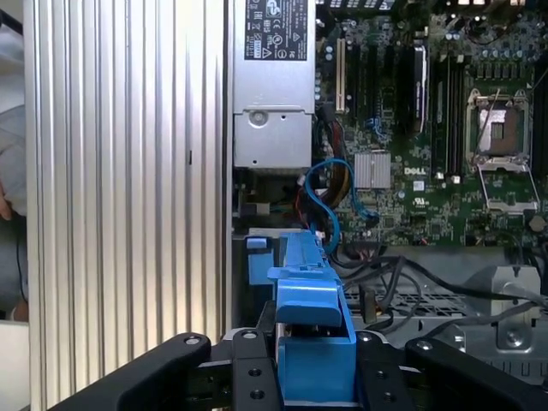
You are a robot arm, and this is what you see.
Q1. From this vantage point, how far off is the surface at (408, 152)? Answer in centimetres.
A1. It's 41.3 cm away.

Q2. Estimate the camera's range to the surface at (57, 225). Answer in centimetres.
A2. I'd say 45.0 cm.

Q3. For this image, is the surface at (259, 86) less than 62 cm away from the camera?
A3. Yes.

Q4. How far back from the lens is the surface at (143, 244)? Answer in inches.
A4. 17.6 in from the camera.

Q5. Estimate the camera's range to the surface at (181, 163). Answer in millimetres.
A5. About 442 mm.

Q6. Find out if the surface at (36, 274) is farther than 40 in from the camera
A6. No.

